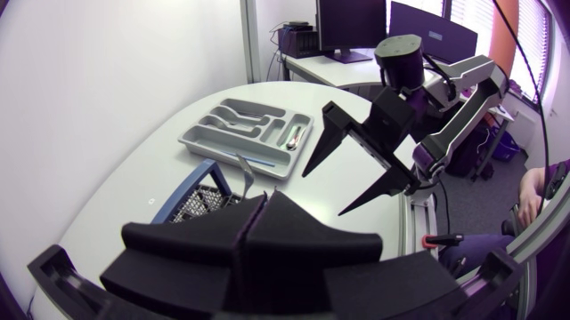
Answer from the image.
Q1. Distance of the organizer at x=207, y=140 relative to point x=378, y=77 in inches?
A1. 40.2

Q2. Distance of point x=335, y=153 relative to point x=407, y=157 in inches?
A2. 9.6

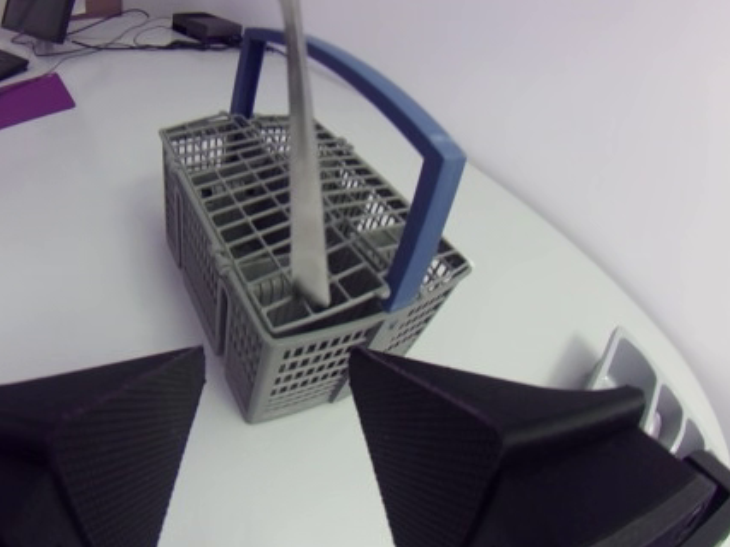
Q3. Distance of the blue handle at x=426, y=144 relative to point x=308, y=4 in inches?
A3. 34.1

Q4. Distance of point x=113, y=55 relative to point x=380, y=405 in inches?
A4. 39.0

